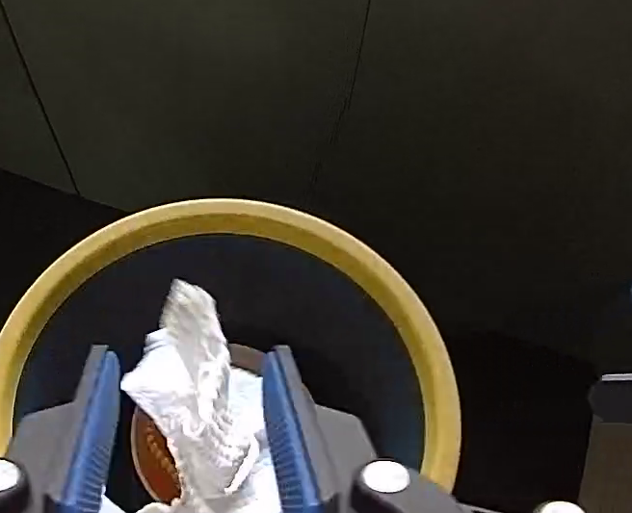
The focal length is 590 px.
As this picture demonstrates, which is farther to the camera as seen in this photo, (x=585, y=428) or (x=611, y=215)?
(x=585, y=428)

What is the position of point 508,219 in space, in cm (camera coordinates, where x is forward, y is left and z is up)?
(66.4, -22.5, 3.9)

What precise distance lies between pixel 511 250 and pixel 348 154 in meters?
0.24

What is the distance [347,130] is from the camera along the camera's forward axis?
0.61m

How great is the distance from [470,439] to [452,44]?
2.120ft

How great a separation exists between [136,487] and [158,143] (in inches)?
19.26

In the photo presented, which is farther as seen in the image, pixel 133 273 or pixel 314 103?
pixel 314 103

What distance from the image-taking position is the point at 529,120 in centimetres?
51.8

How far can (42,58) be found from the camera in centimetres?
63.6

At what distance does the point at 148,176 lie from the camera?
0.83 metres

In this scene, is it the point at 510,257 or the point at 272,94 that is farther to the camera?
the point at 510,257

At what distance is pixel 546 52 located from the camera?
44.3cm

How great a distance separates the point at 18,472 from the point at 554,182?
23.45 inches

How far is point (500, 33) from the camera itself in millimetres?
441

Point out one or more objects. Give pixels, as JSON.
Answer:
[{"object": "crumpled white tissue", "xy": [203, 456]}]

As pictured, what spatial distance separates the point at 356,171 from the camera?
2.200ft

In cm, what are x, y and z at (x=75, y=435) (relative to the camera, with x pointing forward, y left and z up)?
(8.3, 3.6, -2.8)

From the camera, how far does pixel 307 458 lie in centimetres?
8.5
